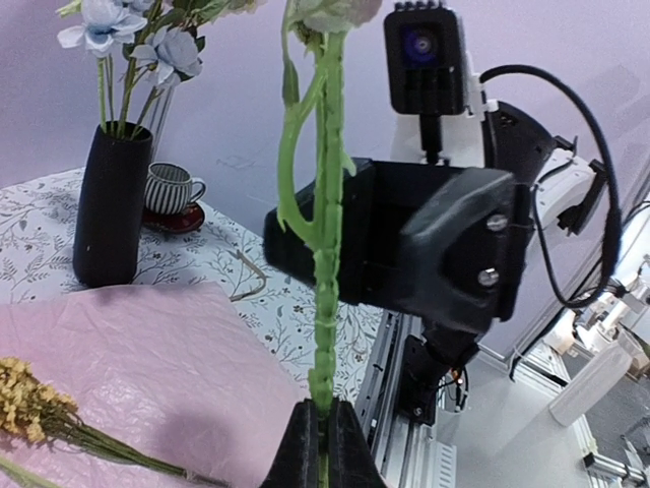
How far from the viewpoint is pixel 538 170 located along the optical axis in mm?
204

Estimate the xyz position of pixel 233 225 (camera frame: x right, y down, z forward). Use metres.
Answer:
(-0.184, -0.030, 0.701)

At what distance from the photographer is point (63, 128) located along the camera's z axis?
518mm

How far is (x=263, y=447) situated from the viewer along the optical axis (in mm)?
325

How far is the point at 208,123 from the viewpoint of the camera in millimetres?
736

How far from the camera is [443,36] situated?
12.8cm

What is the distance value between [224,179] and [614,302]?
4.450 feet

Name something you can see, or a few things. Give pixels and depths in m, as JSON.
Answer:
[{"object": "black vase", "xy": [110, 203], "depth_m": 0.351}, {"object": "red saucer", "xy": [181, 222], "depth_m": 0.602}]

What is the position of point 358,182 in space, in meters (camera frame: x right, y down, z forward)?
(0.015, -0.023, 0.138)

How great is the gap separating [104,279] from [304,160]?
1.451 ft

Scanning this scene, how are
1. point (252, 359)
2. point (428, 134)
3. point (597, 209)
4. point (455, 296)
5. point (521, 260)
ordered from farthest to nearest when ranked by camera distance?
point (597, 209) → point (252, 359) → point (428, 134) → point (521, 260) → point (455, 296)

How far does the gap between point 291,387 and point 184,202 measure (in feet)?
1.266

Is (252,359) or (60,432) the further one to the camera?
(252,359)

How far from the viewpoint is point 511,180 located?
11.6cm

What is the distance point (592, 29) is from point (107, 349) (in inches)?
36.44

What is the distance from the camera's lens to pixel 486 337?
2.292 ft

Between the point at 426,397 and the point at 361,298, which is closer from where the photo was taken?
the point at 361,298

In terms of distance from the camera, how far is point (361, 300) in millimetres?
158
